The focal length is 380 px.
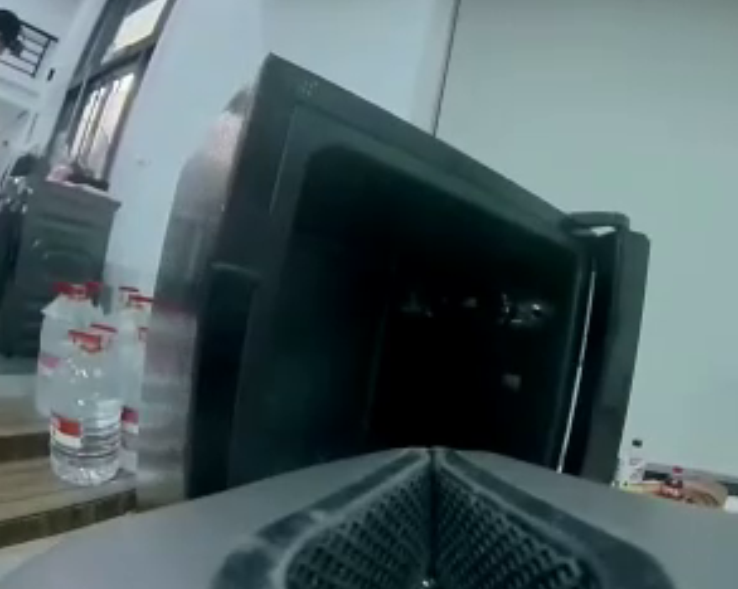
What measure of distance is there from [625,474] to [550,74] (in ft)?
5.561

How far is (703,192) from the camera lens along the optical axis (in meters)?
1.134

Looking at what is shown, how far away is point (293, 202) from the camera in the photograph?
208mm

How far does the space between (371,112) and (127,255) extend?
9.864 ft

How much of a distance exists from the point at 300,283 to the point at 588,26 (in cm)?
189.5

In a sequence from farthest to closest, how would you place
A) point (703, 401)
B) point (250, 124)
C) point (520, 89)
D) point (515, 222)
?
point (520, 89), point (703, 401), point (515, 222), point (250, 124)

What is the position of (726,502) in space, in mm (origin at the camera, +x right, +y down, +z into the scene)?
(1305, 830, 977)

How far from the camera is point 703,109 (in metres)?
1.127

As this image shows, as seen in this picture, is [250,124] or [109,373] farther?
[109,373]

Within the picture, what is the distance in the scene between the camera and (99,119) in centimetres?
413.2

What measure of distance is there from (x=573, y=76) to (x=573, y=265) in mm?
1579

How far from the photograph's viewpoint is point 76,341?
4.174 ft

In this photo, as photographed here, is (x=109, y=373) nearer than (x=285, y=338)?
No

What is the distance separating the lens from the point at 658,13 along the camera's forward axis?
121.5 cm

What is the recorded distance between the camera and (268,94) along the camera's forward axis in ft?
0.628

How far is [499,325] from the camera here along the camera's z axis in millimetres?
430

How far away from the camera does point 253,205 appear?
0.643ft

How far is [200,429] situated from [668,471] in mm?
1540

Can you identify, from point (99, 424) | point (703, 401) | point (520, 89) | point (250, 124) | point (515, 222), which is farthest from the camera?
point (520, 89)

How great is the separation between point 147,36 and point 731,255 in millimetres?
5759

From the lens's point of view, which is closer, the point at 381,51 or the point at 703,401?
the point at 703,401

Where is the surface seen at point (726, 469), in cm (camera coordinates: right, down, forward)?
(132.6, 71.0, 101.8)

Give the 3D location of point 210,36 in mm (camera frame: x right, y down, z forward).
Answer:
(-1245, -1886, 2462)
